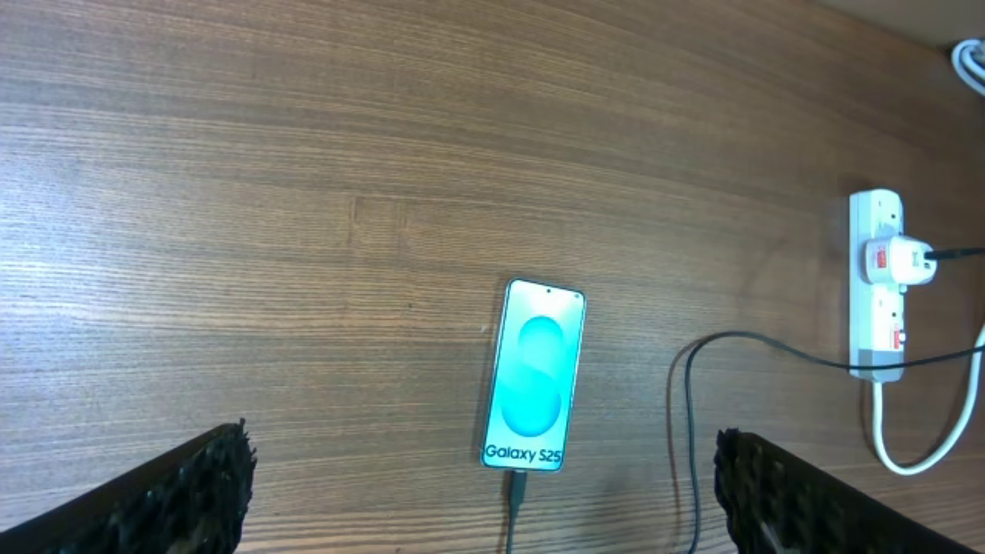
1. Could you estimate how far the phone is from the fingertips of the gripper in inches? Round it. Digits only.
12
